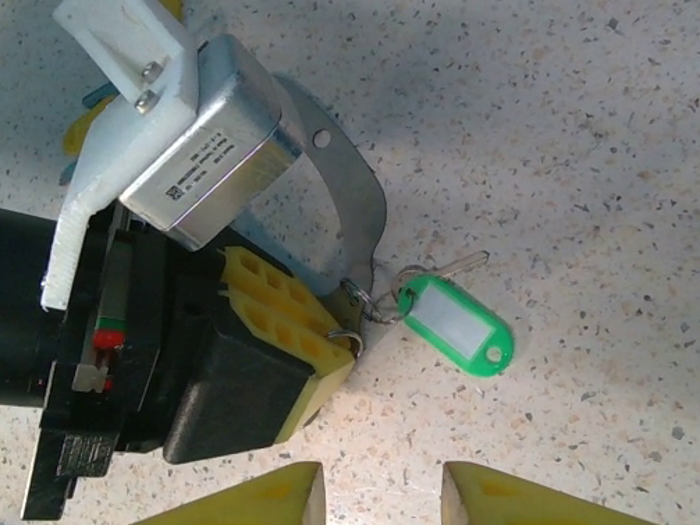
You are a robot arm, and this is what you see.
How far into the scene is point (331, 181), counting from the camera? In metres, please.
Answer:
Estimated at 0.239 metres.
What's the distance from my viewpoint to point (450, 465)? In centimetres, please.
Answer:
Its depth is about 8.7 centimetres.
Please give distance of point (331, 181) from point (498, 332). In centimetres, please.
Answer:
9.7 centimetres or so.
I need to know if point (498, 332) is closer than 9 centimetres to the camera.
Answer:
No.
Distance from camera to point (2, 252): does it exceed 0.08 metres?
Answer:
Yes.
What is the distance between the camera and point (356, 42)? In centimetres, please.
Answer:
Somewhere near 24.4 centimetres.
